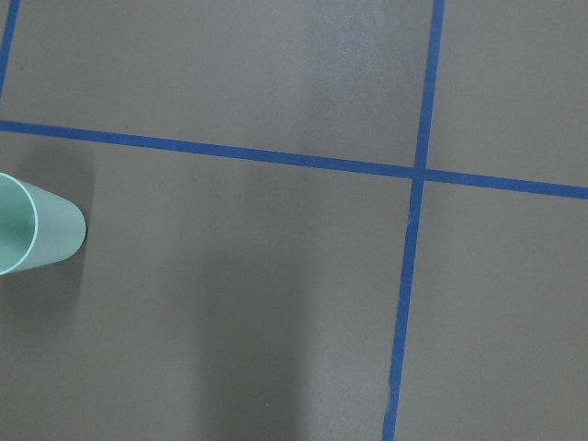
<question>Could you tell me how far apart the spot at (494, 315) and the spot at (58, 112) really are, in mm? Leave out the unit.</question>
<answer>440</answer>
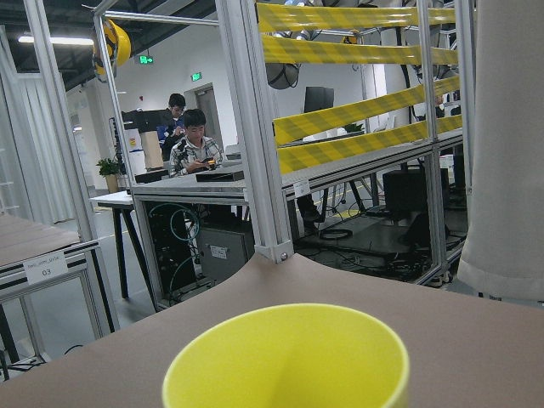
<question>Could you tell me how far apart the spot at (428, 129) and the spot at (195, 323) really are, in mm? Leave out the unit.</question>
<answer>2048</answer>
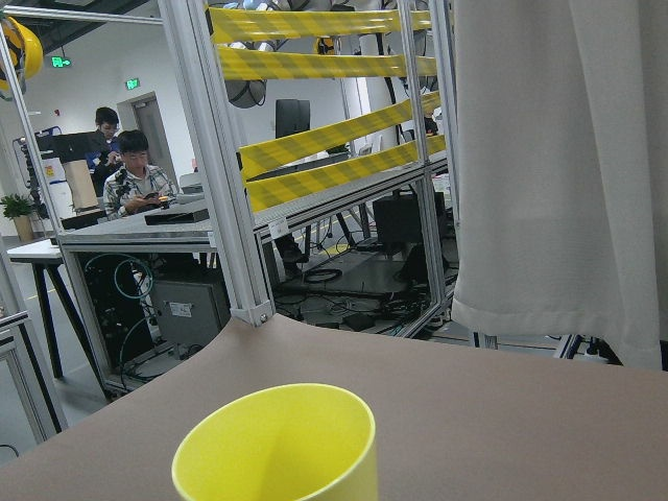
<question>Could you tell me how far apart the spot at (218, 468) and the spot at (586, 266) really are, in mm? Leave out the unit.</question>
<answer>872</answer>
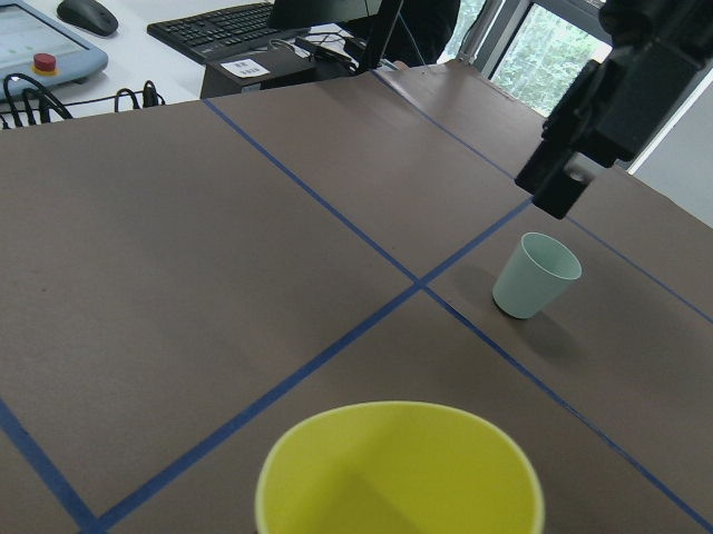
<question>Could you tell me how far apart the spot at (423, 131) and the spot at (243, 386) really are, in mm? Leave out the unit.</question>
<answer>624</answer>
